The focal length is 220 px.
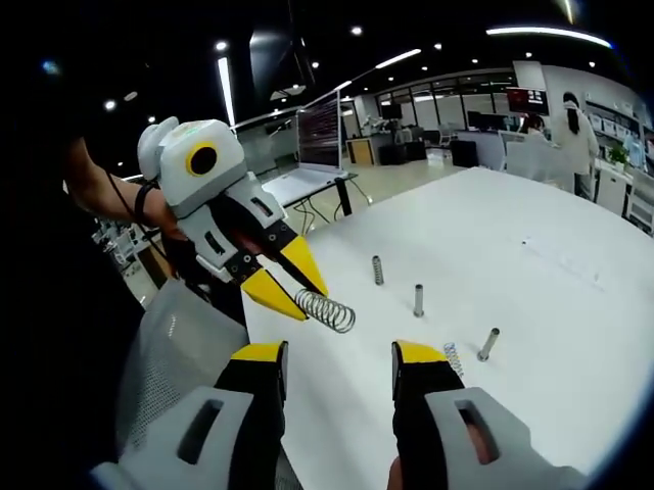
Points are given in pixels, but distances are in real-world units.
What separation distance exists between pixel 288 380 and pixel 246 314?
189mm

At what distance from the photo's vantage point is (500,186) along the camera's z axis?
2.133 feet

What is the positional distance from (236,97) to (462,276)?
560.9 centimetres

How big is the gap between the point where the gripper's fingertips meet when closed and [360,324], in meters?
0.207

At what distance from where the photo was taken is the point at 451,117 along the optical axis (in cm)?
433.0

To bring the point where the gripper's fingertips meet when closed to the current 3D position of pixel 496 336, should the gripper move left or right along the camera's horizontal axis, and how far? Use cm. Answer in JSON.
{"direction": "right", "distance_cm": 17.5}

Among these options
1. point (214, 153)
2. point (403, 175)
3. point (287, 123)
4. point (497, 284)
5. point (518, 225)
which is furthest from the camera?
point (287, 123)

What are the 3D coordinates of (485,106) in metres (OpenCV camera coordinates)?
(3.861, -3.677, 3.618)

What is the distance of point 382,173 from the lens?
424.6cm

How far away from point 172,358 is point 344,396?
9.21 inches

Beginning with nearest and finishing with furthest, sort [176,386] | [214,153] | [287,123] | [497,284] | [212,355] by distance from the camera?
[214,153], [176,386], [212,355], [497,284], [287,123]

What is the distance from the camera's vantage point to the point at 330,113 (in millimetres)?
517

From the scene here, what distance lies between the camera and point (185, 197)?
13.3 cm

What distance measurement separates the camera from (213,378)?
239mm

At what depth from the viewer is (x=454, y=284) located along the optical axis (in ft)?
1.101

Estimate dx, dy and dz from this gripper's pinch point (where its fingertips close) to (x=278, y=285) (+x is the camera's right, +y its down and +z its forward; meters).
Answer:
(-0.043, -0.037, 0.018)

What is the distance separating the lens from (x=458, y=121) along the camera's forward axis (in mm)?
4256

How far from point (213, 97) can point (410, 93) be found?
509.1cm

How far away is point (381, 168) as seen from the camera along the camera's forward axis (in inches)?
180.53

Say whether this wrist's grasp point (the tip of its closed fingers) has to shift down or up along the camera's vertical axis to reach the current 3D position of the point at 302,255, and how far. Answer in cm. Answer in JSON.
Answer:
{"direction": "up", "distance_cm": 5.7}

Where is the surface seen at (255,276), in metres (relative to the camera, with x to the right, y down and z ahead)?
(-0.055, 0.018, 0.142)

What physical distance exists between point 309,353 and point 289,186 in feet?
1.639

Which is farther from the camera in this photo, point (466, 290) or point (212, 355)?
point (466, 290)

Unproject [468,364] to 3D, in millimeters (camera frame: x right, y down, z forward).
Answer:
(169, 147, 209)

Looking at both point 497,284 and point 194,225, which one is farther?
point 497,284

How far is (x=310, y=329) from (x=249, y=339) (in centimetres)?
11.6

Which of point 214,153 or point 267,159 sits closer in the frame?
point 214,153
